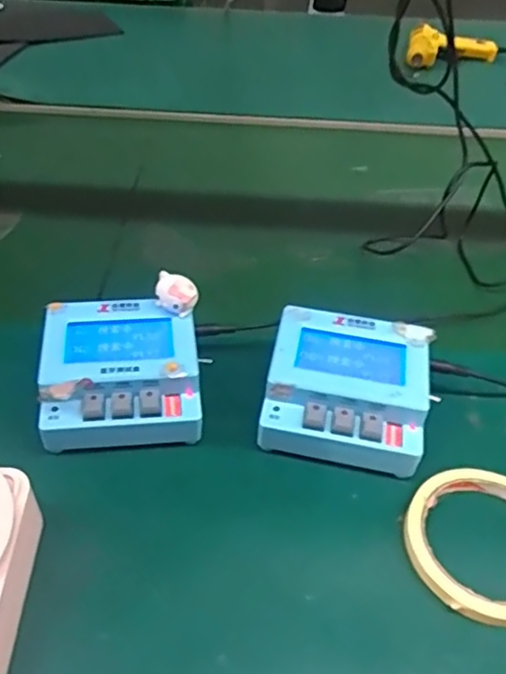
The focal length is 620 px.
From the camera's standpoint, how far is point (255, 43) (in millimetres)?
1149

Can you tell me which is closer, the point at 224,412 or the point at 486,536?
the point at 486,536

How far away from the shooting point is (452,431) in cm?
42.6

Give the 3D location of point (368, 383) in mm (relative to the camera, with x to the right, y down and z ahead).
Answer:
(73, 30, 397)

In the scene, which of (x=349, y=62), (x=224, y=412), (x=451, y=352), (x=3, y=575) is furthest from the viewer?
(x=349, y=62)

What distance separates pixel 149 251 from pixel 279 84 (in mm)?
778

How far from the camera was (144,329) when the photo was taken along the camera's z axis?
0.419 m

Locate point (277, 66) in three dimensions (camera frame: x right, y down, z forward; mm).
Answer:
(45, -515, 1196)

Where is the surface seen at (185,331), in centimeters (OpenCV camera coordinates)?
(-4.6, -0.4, 42.2)

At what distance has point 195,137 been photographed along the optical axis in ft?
2.897

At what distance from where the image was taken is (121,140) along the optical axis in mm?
833

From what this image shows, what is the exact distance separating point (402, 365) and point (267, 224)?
0.240 meters

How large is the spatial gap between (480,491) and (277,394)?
0.459 ft

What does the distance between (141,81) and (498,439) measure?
0.890 meters

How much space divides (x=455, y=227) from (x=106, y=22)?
2.185 ft

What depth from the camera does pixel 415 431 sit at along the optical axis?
1.289ft

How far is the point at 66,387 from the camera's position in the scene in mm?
377

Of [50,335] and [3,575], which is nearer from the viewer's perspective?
[3,575]

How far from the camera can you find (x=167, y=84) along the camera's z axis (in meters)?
1.099

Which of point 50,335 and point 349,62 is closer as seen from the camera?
point 50,335

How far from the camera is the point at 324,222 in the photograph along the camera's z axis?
603 millimetres

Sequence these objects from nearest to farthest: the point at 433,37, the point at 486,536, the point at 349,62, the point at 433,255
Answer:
the point at 486,536, the point at 433,255, the point at 433,37, the point at 349,62

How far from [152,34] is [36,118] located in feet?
1.184
